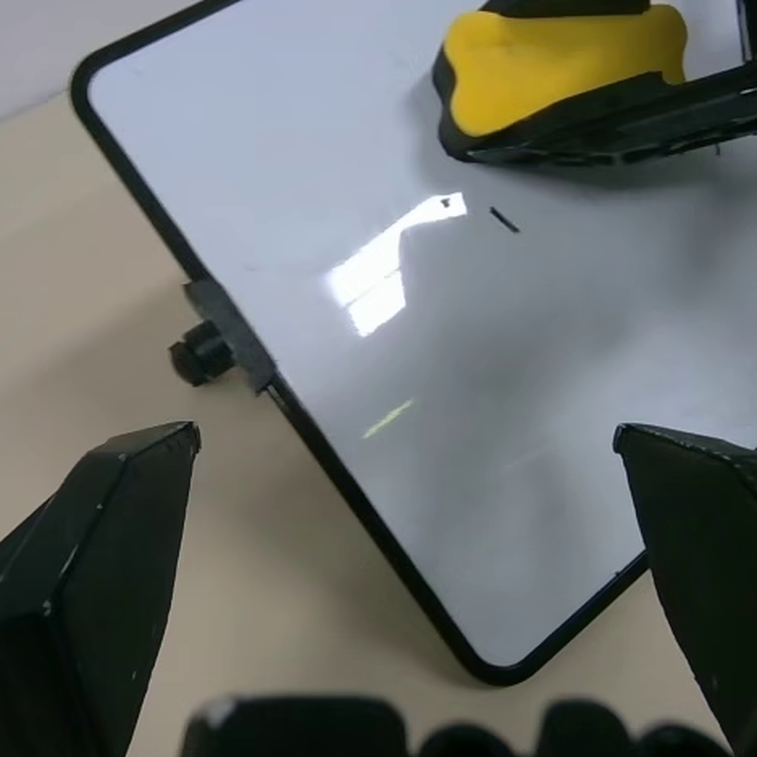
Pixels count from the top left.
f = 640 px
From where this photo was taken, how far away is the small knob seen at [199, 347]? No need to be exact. 0.15 metres
